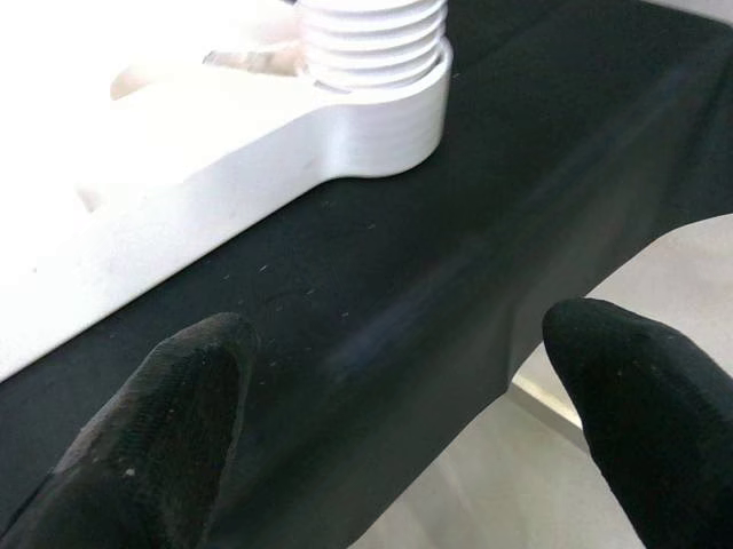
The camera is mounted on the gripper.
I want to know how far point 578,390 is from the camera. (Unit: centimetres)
8.8 cm.
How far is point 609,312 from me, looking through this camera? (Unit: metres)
0.086 m.
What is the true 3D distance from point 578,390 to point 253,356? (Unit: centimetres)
6.5 cm.
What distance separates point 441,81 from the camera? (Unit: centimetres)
18.0 cm.
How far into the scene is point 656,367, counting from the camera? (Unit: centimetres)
6.9 cm.
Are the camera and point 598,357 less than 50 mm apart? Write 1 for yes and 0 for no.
0
